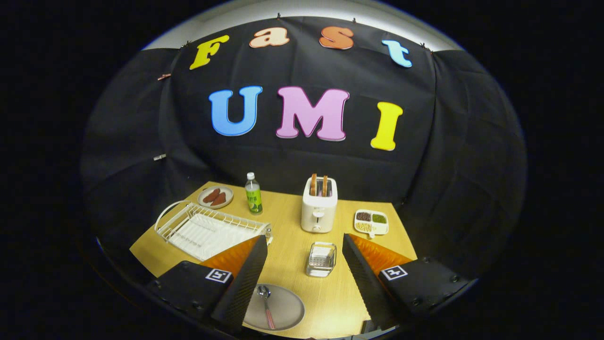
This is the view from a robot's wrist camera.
From where the camera sits, does point (x=378, y=182) lie nearer than point (x=284, y=114)? True or false?
False
How far away from the viewer does point (x=342, y=279) sit? Give it in mm.
342
Where in the image do you see the dish rack, and how far from the camera (in mm)?
(x=213, y=229), 487 mm
Locate any basket and estimate the distance from the camera (mm).
(x=321, y=259), 415 mm
From the viewpoint of this shot, is the table near (x=293, y=222) under 1000 mm away? True or false?
True
